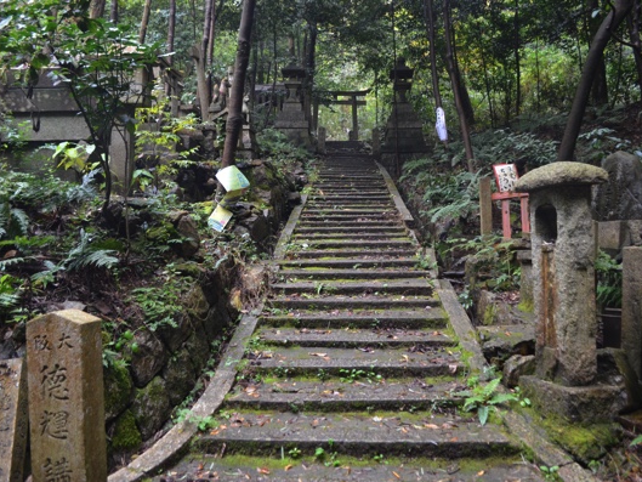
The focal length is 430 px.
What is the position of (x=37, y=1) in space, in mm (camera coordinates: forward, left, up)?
(4030, 2588, 2181)

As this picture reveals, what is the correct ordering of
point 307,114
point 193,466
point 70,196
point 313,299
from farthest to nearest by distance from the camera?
point 307,114 → point 313,299 → point 70,196 → point 193,466

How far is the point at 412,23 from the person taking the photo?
1495 cm

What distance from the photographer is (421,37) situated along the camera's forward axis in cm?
1509

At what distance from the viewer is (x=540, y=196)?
13.0ft

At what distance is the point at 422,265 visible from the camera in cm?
735

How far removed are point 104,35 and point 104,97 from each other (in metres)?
0.61

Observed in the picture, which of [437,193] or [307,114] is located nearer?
[437,193]

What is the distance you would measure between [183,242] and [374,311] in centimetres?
273

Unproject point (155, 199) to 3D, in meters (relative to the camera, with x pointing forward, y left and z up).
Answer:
(5.55, 2.09, 0.52)

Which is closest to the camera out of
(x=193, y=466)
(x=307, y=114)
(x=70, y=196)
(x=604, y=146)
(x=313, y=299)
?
(x=193, y=466)

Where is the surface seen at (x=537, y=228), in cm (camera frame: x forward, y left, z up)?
(408, -207, 12)

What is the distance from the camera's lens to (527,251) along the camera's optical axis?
17.7ft

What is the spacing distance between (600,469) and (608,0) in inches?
198

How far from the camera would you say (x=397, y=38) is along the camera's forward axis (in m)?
16.6

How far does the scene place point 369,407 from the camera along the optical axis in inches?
165

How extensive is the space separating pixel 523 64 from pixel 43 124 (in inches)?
599

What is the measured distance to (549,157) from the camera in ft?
30.9

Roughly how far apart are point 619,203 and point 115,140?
23.3 feet

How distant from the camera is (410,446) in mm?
3602

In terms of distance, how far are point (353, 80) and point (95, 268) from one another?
21.5 meters

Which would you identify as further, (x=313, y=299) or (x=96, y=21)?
(x=313, y=299)

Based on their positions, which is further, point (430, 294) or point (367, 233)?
point (367, 233)
